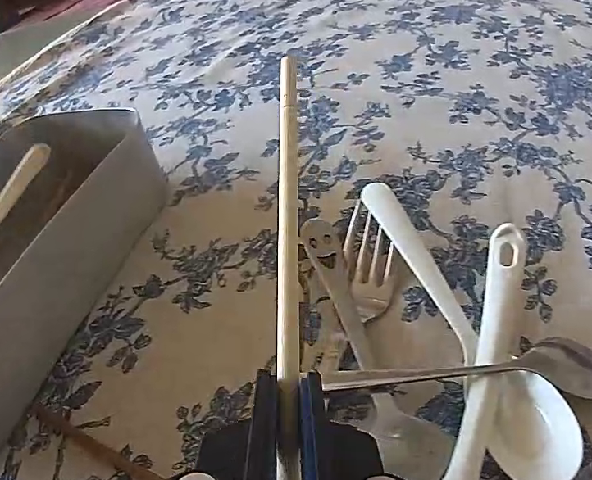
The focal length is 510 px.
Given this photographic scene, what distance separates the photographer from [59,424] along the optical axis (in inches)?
7.62

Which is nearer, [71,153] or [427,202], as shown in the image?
[427,202]

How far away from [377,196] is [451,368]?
84mm

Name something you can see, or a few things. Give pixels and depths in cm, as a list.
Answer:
- metal fork [369,257]: 23.3 cm
- brown stick [94,437]: 18.7 cm
- metal spoon [570,364]: 17.3 cm
- white handle [414,253]: 20.6 cm

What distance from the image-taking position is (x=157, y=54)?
0.498 m

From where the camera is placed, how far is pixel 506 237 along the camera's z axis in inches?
7.65

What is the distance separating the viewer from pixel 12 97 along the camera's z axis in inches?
20.57

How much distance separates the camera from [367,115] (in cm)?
32.7

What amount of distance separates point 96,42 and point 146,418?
1.839 feet

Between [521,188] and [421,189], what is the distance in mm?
55

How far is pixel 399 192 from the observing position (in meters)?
0.266

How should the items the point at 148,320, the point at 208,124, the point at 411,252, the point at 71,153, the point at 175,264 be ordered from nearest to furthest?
the point at 411,252 → the point at 148,320 → the point at 175,264 → the point at 71,153 → the point at 208,124

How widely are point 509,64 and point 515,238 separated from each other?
0.759 ft

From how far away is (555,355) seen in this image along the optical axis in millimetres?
175

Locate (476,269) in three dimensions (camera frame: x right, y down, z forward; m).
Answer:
(0.082, 0.013, 0.219)

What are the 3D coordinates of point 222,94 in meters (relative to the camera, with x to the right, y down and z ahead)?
(-0.057, -0.113, 0.379)

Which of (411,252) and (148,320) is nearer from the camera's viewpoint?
(411,252)

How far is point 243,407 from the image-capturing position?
18.9 cm
